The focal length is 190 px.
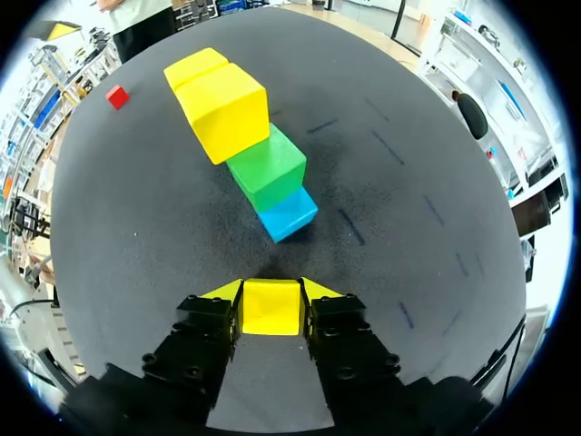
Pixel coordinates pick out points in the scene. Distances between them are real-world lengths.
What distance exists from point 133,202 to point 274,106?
0.17m

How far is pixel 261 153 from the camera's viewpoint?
8.4 centimetres

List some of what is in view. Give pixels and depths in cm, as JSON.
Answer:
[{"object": "worktop", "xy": [136, 236], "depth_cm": 13.5}, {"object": "yellow cube", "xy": [270, 308], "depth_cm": 9.4}]

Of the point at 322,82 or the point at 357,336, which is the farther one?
the point at 322,82

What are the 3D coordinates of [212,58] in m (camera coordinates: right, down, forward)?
(-0.033, -0.078, 0.070)

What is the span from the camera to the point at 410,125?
0.16 meters

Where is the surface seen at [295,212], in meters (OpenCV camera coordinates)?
(0.010, 0.000, 0.108)

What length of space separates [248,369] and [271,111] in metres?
0.22

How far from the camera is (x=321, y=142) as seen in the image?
0.511ft

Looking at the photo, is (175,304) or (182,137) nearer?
(175,304)

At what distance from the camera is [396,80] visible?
0.629 feet

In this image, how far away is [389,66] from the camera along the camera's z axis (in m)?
0.20

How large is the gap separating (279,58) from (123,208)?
265 mm

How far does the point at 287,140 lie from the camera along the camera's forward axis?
8.6 cm

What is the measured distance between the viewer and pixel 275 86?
18.1 centimetres

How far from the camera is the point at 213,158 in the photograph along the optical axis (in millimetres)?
80

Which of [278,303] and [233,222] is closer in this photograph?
[278,303]

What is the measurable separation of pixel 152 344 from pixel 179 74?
19.5cm
